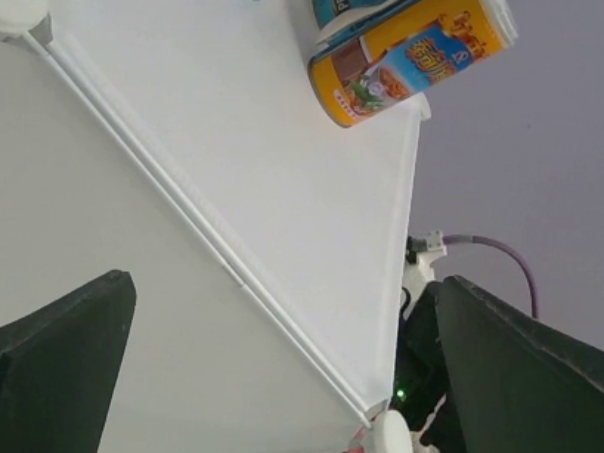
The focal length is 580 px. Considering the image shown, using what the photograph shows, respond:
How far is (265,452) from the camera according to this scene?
369 millimetres

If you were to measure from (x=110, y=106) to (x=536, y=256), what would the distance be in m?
0.748

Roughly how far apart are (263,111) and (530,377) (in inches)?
11.19

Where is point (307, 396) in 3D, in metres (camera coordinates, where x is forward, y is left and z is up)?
(0.320, -0.003, -0.094)

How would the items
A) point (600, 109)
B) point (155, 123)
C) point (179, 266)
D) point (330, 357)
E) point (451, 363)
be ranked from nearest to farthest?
point (451, 363)
point (155, 123)
point (179, 266)
point (330, 357)
point (600, 109)

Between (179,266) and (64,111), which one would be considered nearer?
(64,111)

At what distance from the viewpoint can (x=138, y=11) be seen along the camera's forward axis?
26.8cm

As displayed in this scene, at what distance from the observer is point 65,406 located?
11.0cm

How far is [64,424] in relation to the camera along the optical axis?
11.0 centimetres

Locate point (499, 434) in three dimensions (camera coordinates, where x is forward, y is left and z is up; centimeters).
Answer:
(10.5, -3.6, -3.8)

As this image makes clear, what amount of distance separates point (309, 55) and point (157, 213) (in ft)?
0.835

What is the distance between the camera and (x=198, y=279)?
275 mm

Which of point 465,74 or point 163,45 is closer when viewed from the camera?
point 163,45

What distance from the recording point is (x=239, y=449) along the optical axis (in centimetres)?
37.3

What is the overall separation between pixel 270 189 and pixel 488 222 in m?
0.634

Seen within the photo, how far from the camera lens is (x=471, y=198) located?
900 millimetres

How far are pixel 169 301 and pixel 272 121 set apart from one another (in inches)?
5.27

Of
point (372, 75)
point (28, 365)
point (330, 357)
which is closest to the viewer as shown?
point (28, 365)

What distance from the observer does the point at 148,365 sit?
33.4cm

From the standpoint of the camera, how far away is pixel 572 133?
83.6 centimetres

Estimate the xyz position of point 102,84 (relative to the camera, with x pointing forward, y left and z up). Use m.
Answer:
(0.228, 0.080, 0.057)

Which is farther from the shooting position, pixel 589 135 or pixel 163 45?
pixel 589 135

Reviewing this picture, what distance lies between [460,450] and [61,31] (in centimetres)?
42.0
